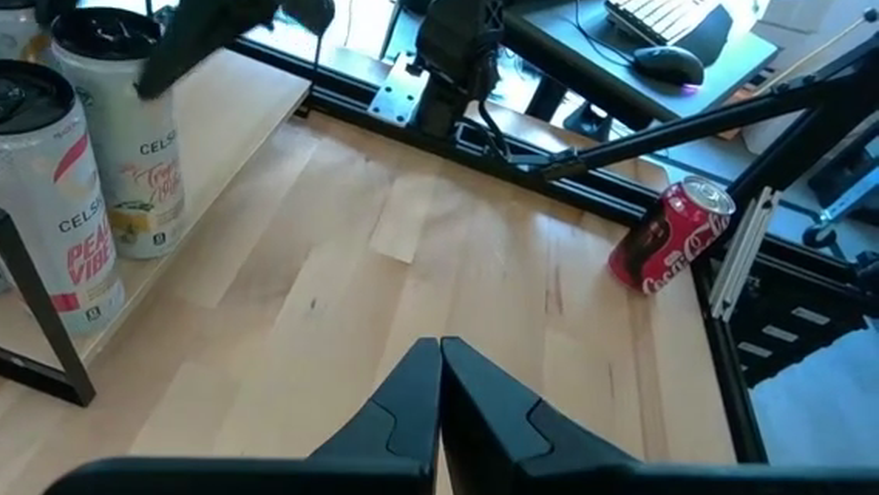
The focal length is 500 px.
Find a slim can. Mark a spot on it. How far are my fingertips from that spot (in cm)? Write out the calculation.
Where the fingertips would meet: at (435, 357), depth ≈ 11.0 cm
Slim can: at (688, 218), depth ≈ 47.0 cm
Ahead = object depth − fingertip depth = 47.0 − 11.0 = 36.0 cm
Right of the fingertips ≈ 27.3 cm
Down from the fingertips ≈ -6.8 cm
Straight-line distance = √(ahead² + right² + down²) = √(36.0² + 27.3² + (-6.8)²) = 45.7 cm
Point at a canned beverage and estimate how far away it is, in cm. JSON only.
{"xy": [2, 104], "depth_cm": 21.1}
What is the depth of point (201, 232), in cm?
44.9
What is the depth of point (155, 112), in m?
0.280
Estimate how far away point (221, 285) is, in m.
0.419
